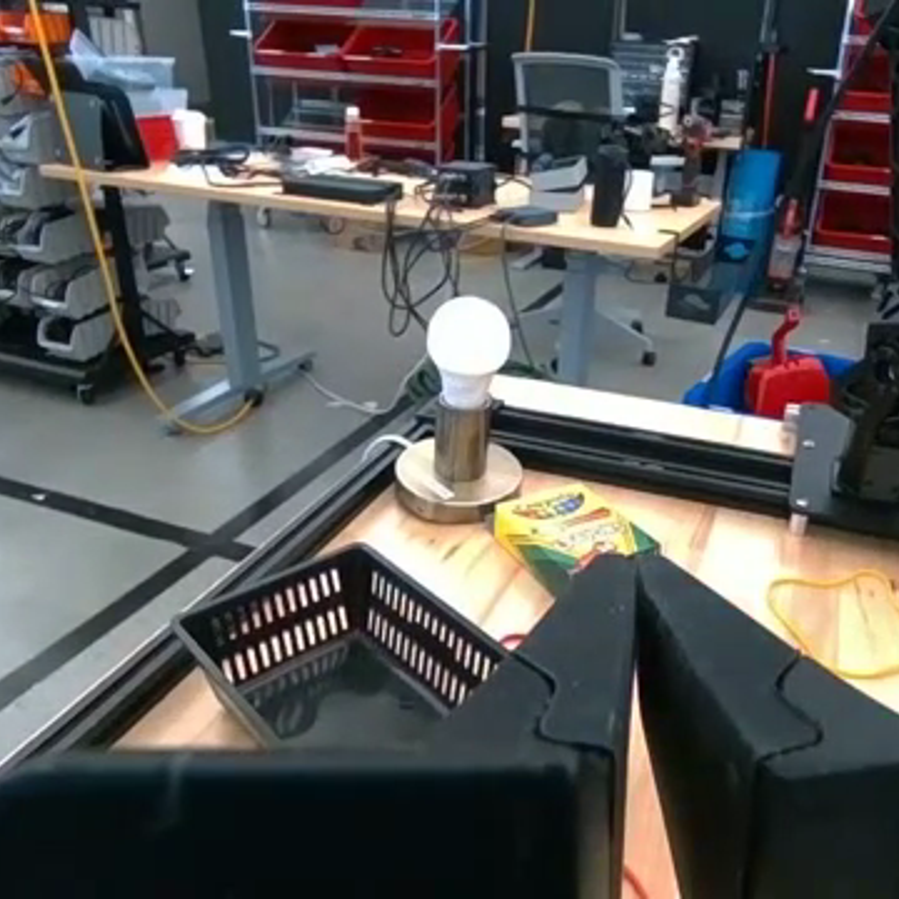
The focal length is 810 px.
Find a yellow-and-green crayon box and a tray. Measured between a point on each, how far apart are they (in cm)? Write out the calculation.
Yellow-and-green crayon box: pixel (558, 525), depth ~ 54.5 cm
Tray: pixel (340, 658), depth ~ 45.6 cm
Difference across the image ~ 14.0 cm
Depth difference = 54.5 - 45.6 = 8.9 cm
Distance = sqrt(difference across the image**2 + depth difference**2) = sqrt(14.0**2 + 8.9**2) = 16.6 cm
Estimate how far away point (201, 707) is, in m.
0.418
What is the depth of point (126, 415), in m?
2.583
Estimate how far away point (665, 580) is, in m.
0.095
